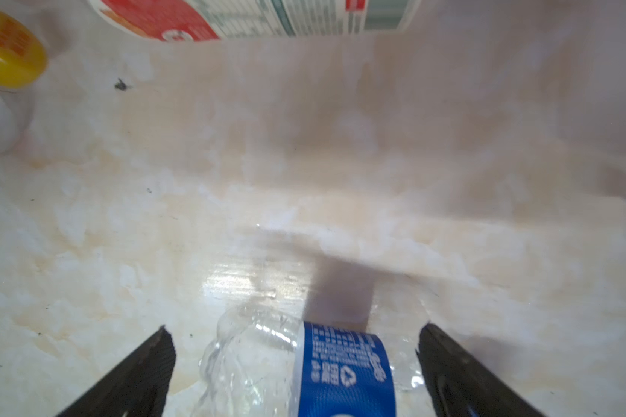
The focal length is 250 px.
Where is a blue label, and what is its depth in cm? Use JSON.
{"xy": [347, 401], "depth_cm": 11.0}
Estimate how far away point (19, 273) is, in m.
0.197
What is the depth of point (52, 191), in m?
0.175
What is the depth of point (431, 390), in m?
0.089
